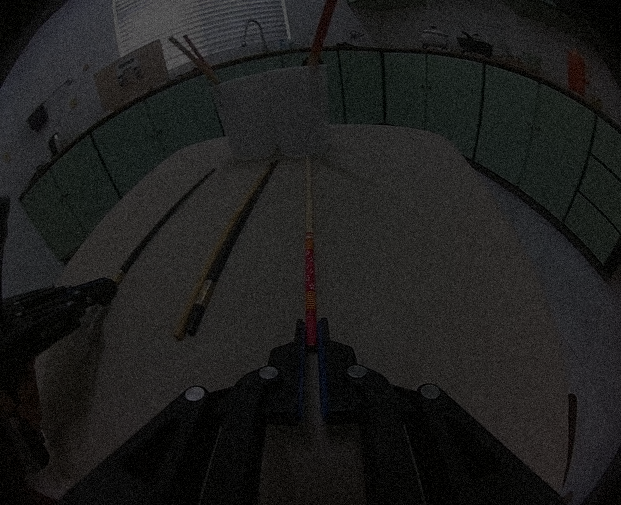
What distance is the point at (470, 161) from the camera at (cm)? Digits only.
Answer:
123.1
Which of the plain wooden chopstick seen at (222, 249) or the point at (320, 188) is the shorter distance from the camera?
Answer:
plain wooden chopstick seen at (222, 249)
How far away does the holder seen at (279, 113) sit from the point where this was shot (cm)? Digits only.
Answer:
24.9
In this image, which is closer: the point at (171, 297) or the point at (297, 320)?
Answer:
point at (297, 320)
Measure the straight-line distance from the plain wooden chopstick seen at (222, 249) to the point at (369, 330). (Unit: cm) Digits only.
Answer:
12.7
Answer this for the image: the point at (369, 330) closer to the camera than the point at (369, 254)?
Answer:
yes
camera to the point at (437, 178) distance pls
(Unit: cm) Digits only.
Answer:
22.4
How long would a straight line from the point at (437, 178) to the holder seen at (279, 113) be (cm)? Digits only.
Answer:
20.0
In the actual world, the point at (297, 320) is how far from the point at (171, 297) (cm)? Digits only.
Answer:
10.3
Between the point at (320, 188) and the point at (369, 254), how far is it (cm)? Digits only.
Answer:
10.3
